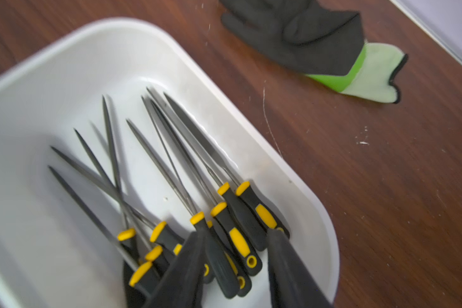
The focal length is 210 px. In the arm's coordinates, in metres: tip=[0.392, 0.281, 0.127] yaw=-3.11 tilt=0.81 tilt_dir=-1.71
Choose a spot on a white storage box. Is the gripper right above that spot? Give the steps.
White storage box: pixel (46, 261)
Going straight down, the gripper lands at: (208, 224)
Offset right in the picture ≈ -0.112 m
Offset up in the picture ≈ -0.020 m
Picture right, in the arm's axes = (cos(yaw), sin(yaw)) = (cos(-3.11), sin(-3.11)) = (-1.000, -0.032)
Picture up, in the arm's axes = (-sin(yaw), cos(yaw)) = (0.032, -1.000)
Move = offset right × picture right + offset up × picture up = -0.112 × (-1.000, -0.032) + (-0.020) × (0.032, -1.000) = (0.111, 0.024) m
New position = tip + move = (0.392, 0.281) + (0.111, 0.024) = (0.503, 0.305) m
Length of the move = √(0.111² + 0.024²) = 0.114 m
Lined up (within 0.02 m)? 0.114 ≥ 0.02, so no
